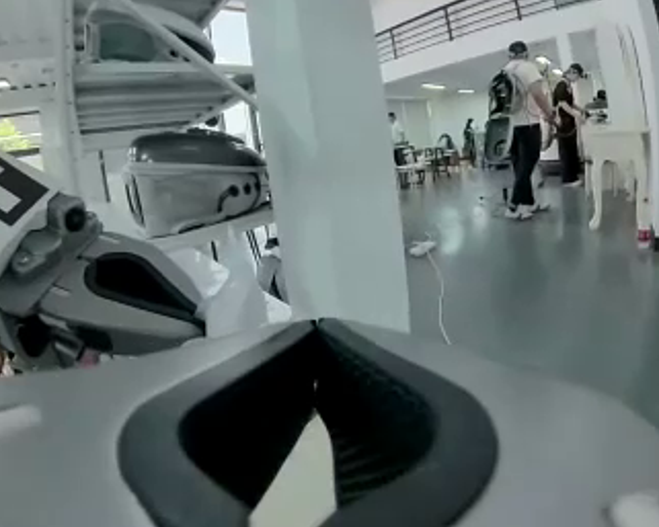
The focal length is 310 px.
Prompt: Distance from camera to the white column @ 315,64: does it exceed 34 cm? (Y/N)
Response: Y

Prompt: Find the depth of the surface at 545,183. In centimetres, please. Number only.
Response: 383.4

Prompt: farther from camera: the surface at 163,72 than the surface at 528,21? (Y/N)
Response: N

